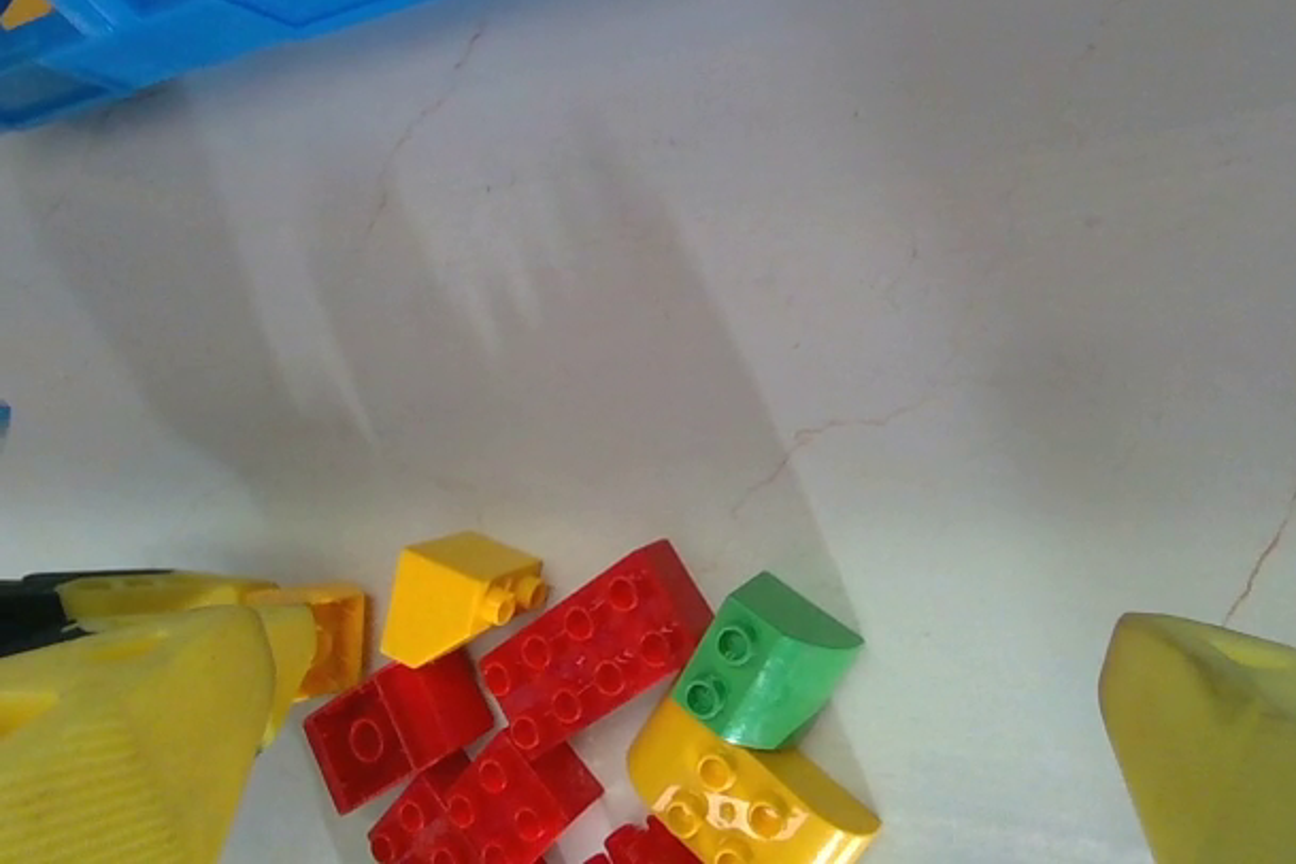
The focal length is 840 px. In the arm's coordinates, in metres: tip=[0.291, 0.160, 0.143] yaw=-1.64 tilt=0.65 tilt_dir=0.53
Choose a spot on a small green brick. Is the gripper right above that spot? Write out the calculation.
Small green brick: pixel (773, 656)
Where the gripper would land: (885, 513)
Offset right in the image ≈ -0.022 m
Offset up in the image ≈ -0.032 m
Image right, in the arm's axes = (cos(yaw), sin(yaw)) = (cos(-1.64), sin(-1.64)) = (-0.069, -0.998)
Image up, in the arm's axes = (-sin(yaw), cos(yaw)) = (0.998, -0.069)
Move = offset right × image right + offset up × image up = -0.022 × (-0.069, -0.998) + (-0.032) × (0.998, -0.069) = (-0.030, 0.024) m
Goal = tip + move = (0.291, 0.160) + (-0.030, 0.024) = (0.261, 0.184) m
Length of the move = √((-0.030)² + 0.024²) = 0.038 m
Lined up (within 0.02 m)? 0.038 ≥ 0.02, so no
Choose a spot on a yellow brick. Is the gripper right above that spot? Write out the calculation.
Yellow brick: pixel (460, 586)
Where the gripper would land: (885, 513)
Offset right in the image ≈ -0.109 m
Offset up in the image ≈ -0.023 m
Image right, in the arm's axes = (cos(yaw), sin(yaw)) = (cos(-1.64), sin(-1.64)) = (-0.069, -0.998)
Image up, in the arm's axes = (-sin(yaw), cos(yaw)) = (0.998, -0.069)
Move = offset right × image right + offset up × image up = -0.109 × (-0.069, -0.998) + (-0.023) × (0.998, -0.069) = (-0.015, 0.110) m
Goal = tip + move = (0.291, 0.160) + (-0.015, 0.110) = (0.276, 0.270) m
Length of the move = √((-0.015)² + 0.110²) = 0.111 m
Lined up (within 0.02 m)? 0.111 ≥ 0.02, so no
